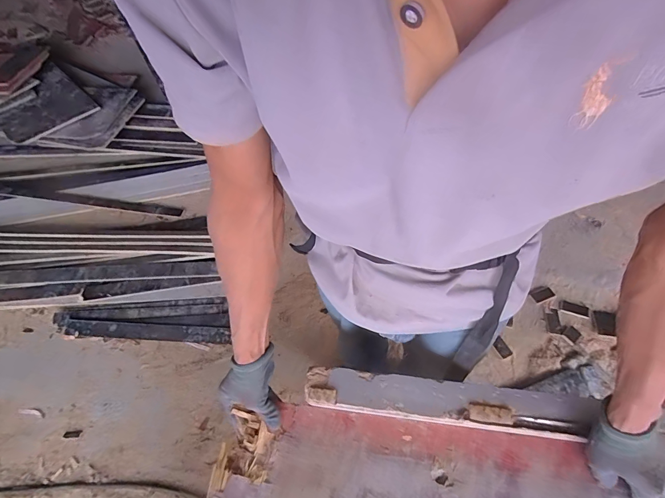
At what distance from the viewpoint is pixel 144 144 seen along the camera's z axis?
2173 millimetres

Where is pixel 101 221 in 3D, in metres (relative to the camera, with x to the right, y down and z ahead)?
(-1.234, -0.148, 1.893)

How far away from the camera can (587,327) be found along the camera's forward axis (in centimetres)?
146.0

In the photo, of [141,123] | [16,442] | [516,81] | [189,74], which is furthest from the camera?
[141,123]

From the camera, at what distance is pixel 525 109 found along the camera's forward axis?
0.194 metres

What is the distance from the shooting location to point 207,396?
135.3 centimetres

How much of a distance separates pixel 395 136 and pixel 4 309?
214.2 cm

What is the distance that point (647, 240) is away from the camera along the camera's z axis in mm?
341

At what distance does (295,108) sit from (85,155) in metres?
2.523

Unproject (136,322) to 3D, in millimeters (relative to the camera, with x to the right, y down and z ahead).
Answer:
(-848, 319, 1530)

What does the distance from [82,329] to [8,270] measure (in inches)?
19.81

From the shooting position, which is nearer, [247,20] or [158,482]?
[247,20]

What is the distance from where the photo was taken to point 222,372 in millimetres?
1401

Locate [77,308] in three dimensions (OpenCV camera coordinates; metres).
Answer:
(-1.125, 0.263, 1.563)

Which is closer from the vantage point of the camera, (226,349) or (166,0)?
(166,0)

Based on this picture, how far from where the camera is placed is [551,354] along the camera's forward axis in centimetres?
139.1

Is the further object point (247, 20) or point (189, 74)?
point (189, 74)

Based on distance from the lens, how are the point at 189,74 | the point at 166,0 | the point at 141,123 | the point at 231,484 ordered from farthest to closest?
1. the point at 141,123
2. the point at 231,484
3. the point at 189,74
4. the point at 166,0

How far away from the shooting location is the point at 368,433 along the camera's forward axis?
562 millimetres

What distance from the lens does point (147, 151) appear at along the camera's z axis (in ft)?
7.078

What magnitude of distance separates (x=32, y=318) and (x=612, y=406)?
207.2cm

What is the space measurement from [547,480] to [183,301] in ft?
4.645

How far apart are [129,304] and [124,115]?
1.333 m
